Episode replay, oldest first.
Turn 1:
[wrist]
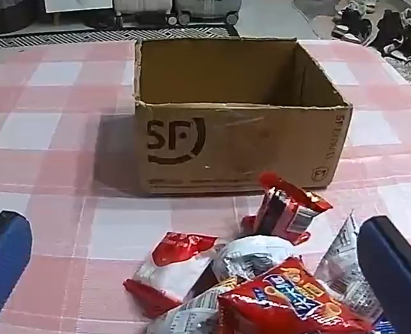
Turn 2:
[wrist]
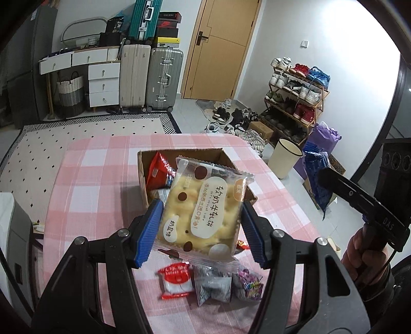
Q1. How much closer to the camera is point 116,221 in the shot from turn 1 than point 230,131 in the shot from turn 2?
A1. 119.1 centimeters.

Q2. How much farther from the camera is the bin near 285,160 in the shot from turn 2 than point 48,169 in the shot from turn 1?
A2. 73.1 centimeters.

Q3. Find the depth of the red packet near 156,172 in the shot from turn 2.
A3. 31.8 centimeters.

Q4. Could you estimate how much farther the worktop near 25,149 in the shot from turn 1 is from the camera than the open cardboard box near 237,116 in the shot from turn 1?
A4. 10.5 centimeters.

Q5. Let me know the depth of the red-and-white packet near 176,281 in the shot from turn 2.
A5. 20.7 centimeters.

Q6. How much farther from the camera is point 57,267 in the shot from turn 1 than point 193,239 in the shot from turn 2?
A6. 23.0 centimeters.

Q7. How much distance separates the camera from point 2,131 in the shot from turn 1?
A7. 47.0 centimeters.

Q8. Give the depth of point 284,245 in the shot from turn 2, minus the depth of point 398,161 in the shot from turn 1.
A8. -38.8 centimeters.

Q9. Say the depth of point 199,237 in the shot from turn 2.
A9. 10.1 centimeters.

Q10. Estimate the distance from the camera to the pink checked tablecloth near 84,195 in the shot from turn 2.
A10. 30.4 centimeters.

